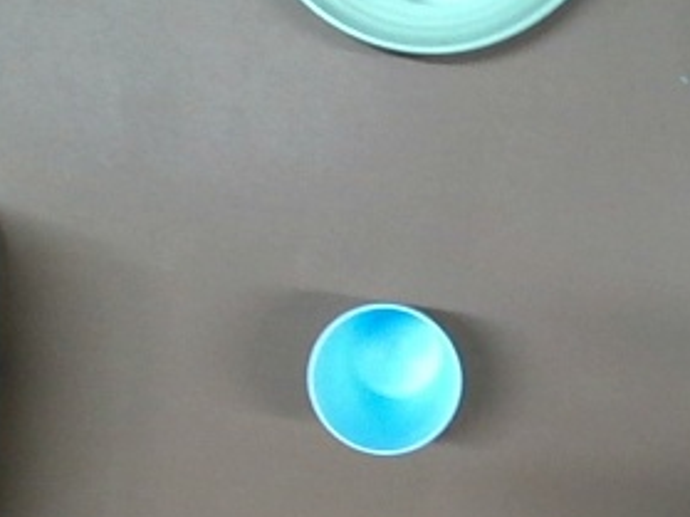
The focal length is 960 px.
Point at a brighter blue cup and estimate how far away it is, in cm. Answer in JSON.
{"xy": [384, 377], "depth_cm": 55.9}
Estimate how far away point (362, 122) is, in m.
0.534
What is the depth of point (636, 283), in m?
0.541
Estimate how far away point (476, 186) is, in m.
0.537
